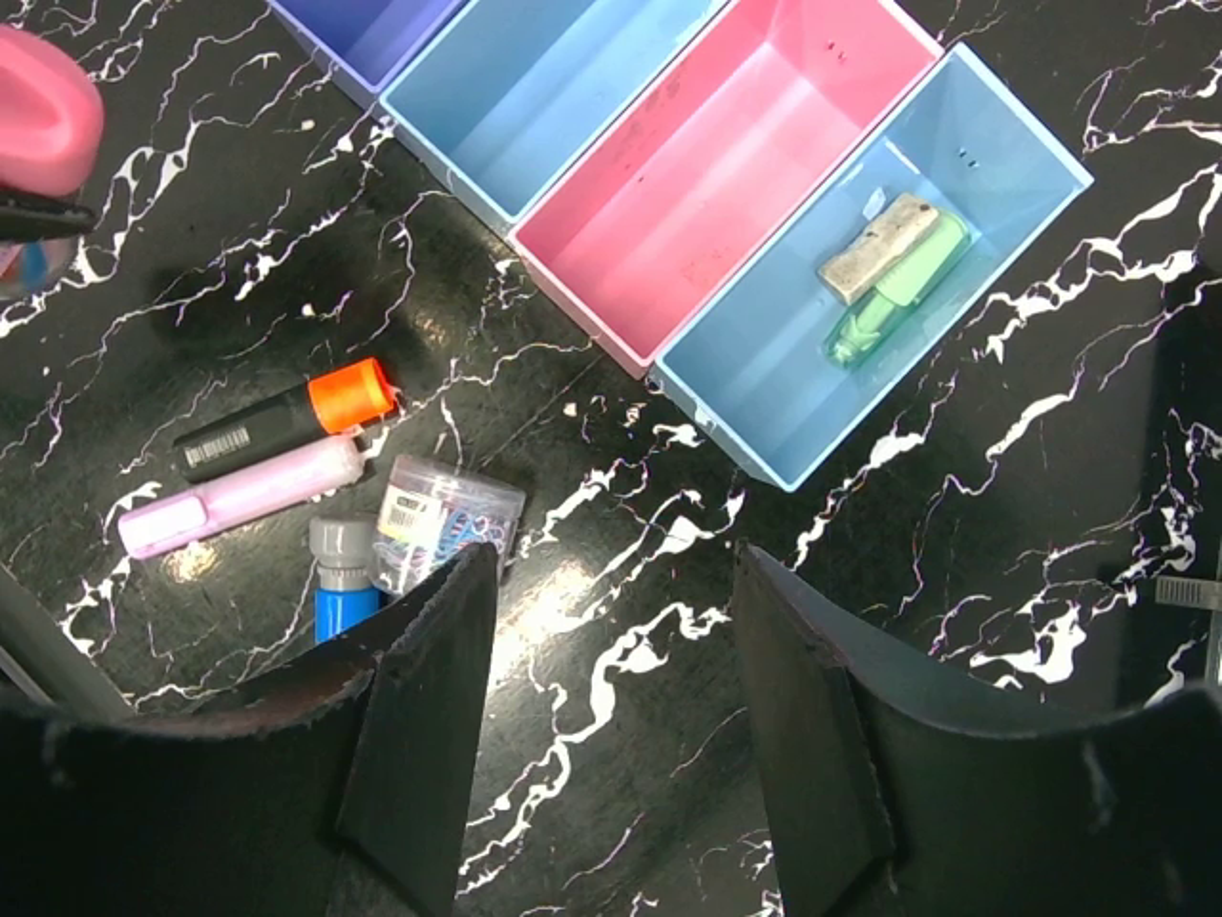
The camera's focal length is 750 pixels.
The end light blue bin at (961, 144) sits 12 inches from the camera.
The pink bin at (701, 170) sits 14 inches from the camera.
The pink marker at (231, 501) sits 14 inches from the camera.
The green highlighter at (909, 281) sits 13 inches from the camera.
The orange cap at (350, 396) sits 14 inches from the camera.
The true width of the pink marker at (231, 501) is 1 inch.
